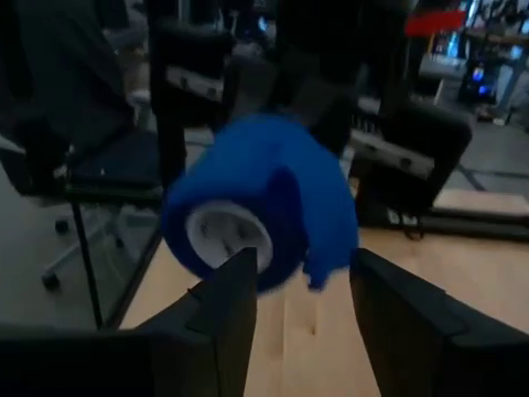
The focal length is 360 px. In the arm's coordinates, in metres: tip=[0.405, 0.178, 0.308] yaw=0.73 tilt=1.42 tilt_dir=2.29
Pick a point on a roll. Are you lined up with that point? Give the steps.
Roll: at (260, 197)
Going straight down, the gripper lands at: (304, 261)
Offset right in the image ≈ -0.014 m
Offset up in the image ≈ 0.005 m
Image right, in the arm's axes = (cos(yaw), sin(yaw)) = (cos(0.73), sin(0.73)) = (0.745, 0.667)
Image up, in the arm's axes = (-sin(yaw), cos(yaw)) = (-0.667, 0.745)
Move = offset right × image right + offset up × image up = -0.014 × (0.745, 0.667) + 0.005 × (-0.667, 0.745) = (-0.014, -0.006) m
New position = tip + move = (0.405, 0.178) + (-0.014, -0.006) = (0.391, 0.172) m
Distance to move = √((-0.014)² + (-0.006)²) = 0.015 m
Lined up (within 0.02 m)? 0.015 < 0.02, so yes
